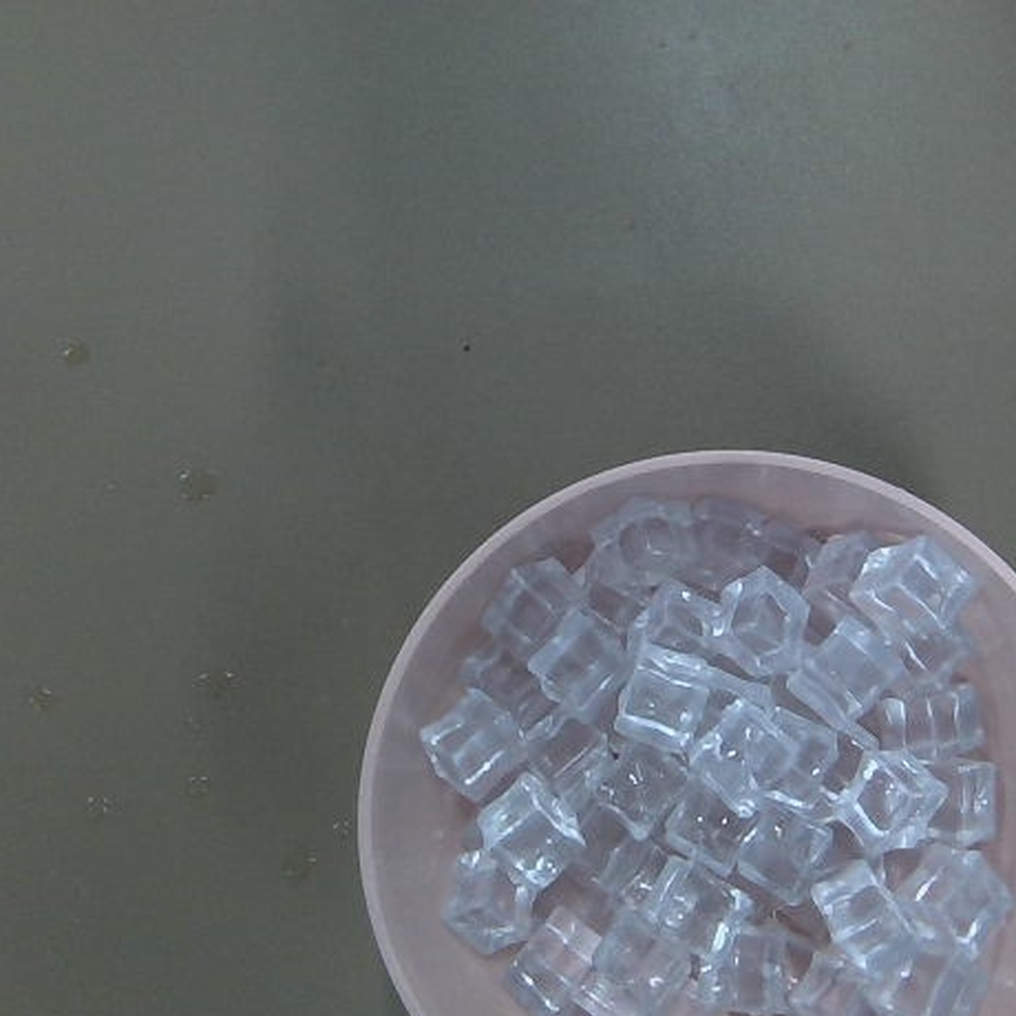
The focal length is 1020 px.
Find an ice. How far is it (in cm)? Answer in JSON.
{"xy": [471, 745], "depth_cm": 30.5}
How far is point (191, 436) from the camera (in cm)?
37.9
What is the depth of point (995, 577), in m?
0.267
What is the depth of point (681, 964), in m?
0.308
